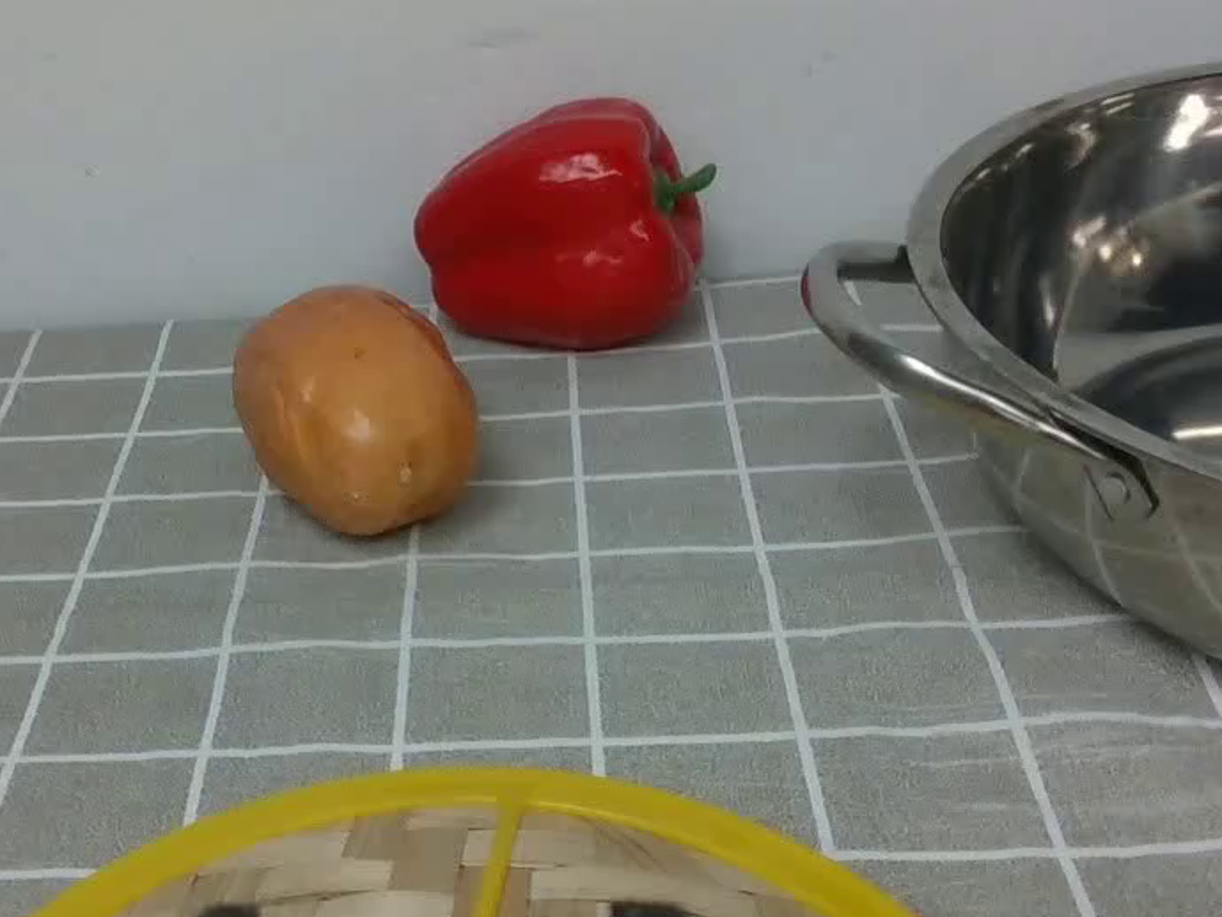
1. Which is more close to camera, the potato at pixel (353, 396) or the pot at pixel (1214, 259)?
the potato
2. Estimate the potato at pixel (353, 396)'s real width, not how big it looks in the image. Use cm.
about 5 centimeters
